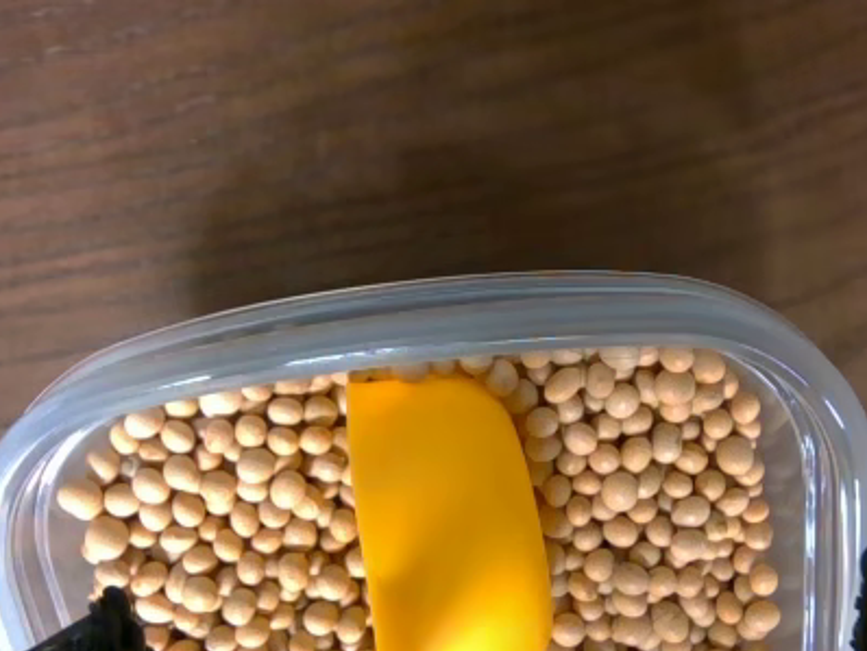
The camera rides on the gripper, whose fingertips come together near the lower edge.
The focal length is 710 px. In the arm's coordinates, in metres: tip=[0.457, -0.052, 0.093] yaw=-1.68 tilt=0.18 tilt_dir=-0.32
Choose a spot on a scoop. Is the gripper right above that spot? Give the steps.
Scoop: pixel (445, 493)
Spot straight below the gripper: (471, 526)
Error right in the picture ≈ -0.005 m
Error up in the picture ≈ 0.007 m
Picture right, in the arm's axes = (cos(yaw), sin(yaw)) = (cos(-1.68), sin(-1.68)) = (-0.109, -0.994)
Picture up, in the arm's axes = (-sin(yaw), cos(yaw)) = (0.994, -0.109)
Move = error right · picture right + error up · picture up = -0.005 · (-0.109, -0.994) + 0.007 · (0.994, -0.109) = (0.008, 0.004) m
Target = tip + move = (0.457, -0.052) + (0.008, 0.004) = (0.465, -0.048) m
Distance to move = √(0.008² + 0.004²) = 0.009 m
Lined up (within 0.02 m)? 0.009 < 0.02, so yes
